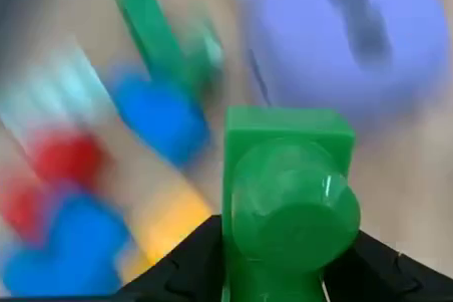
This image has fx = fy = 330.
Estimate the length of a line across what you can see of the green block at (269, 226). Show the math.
Real span ≈ 3.4 cm
Opposite edges: (221, 226), (359, 226)
Apparent span = 359 − 221 = 138 px
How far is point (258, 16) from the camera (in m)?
0.226
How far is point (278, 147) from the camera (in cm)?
7.7
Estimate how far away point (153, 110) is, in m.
0.183
